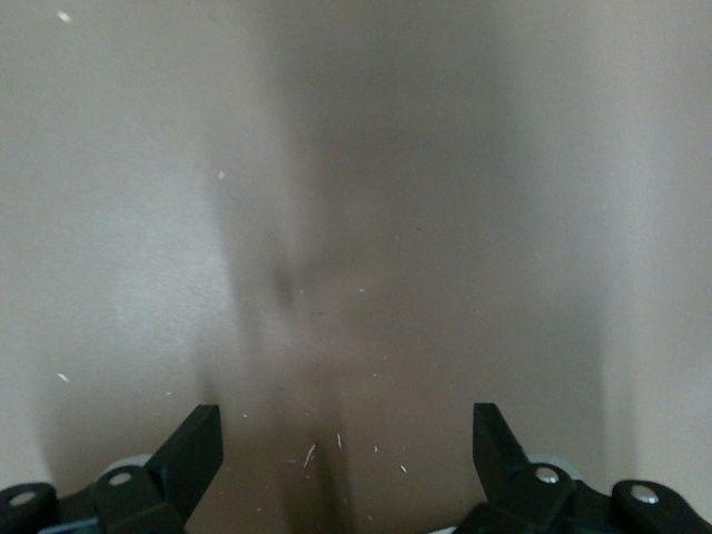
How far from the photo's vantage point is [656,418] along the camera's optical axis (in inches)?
12.60

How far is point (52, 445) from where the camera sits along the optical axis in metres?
0.247

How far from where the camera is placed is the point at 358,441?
281 mm

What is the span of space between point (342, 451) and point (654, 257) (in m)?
0.251

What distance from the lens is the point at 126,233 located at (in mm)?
235

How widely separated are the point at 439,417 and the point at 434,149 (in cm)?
17.4

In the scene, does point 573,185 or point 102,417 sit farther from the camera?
point 573,185

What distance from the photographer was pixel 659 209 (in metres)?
0.291

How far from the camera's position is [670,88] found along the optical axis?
27.8 cm

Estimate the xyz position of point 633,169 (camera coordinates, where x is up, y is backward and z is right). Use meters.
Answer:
(0.068, -0.283, 0.181)

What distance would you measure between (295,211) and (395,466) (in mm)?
181

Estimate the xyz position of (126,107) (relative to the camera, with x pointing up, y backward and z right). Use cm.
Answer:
(8.6, -22.5, -12.3)

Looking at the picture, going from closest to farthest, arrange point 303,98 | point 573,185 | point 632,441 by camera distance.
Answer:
point 303,98 → point 573,185 → point 632,441

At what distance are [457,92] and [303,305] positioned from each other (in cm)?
15.6

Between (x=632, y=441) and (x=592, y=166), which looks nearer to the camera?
(x=592, y=166)

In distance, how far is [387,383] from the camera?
10.92 inches

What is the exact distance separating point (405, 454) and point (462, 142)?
8.06 inches

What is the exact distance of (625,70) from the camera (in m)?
0.271

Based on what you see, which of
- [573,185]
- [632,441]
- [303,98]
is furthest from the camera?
[632,441]

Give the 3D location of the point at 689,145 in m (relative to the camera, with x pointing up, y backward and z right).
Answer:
(0.085, -0.287, 0.222)

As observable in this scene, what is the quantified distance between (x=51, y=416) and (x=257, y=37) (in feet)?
0.793

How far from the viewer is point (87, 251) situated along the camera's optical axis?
0.233 metres

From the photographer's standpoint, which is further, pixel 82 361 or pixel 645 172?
pixel 645 172
